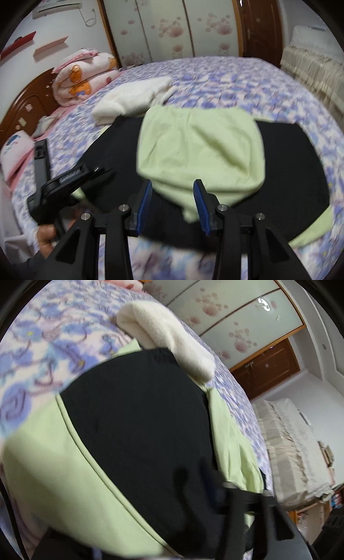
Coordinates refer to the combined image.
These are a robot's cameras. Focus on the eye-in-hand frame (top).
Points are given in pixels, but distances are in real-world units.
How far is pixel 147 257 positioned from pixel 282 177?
248 mm

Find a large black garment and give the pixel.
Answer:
(290,172)

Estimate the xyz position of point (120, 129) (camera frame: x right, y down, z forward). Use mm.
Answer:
(-149, -57, 359)

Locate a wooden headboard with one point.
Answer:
[27, 103]

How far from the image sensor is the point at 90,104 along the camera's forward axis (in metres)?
0.655

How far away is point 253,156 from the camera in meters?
0.181

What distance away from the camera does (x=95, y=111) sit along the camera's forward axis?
0.407 m

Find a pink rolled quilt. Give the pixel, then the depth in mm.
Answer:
(82, 80), 797 mm

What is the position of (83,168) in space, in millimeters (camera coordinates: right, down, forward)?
(-126, 28, 155)

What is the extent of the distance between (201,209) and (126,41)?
8.083 ft

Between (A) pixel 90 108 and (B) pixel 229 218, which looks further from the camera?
(A) pixel 90 108

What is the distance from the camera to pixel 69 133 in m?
0.467

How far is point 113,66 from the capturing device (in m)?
1.099

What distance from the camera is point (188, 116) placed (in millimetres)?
293

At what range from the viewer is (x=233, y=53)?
139.0 centimetres

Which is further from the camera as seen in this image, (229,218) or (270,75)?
(270,75)

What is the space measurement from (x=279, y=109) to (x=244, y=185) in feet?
1.096

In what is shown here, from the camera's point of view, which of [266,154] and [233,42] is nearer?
[266,154]

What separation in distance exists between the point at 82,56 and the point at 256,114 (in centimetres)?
122.9

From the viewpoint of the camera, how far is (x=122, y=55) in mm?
1764
